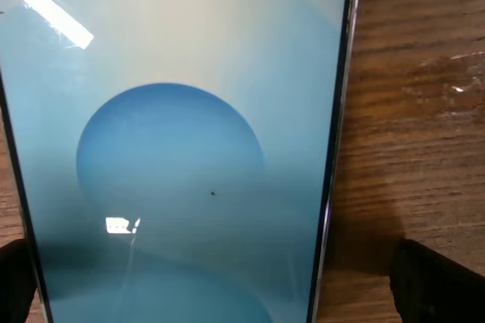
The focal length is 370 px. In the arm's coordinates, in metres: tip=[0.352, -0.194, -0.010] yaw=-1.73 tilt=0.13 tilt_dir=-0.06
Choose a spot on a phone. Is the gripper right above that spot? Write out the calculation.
Phone: at (167, 41)
Going straight down, the gripper lands at: (214, 260)
Error right in the picture ≈ -0.010 m
Error up in the picture ≈ 0.055 m
Picture right, in the arm's axes = (cos(yaw), sin(yaw)) = (cos(-1.73), sin(-1.73)) = (-0.159, -0.987)
Picture up, in the arm's axes = (-sin(yaw), cos(yaw)) = (0.987, -0.159)
Move = error right × picture right + error up × picture up = -0.010 × (-0.159, -0.987) + 0.055 × (0.987, -0.159) = (0.056, 0.001) m
Target = tip + move = (0.352, -0.194) + (0.056, 0.001) = (0.408, -0.193) m
Length of the move = √(0.056² + 0.001²) = 0.056 m
Lined up (within 0.02 m)? 0.056 ≥ 0.02, so no
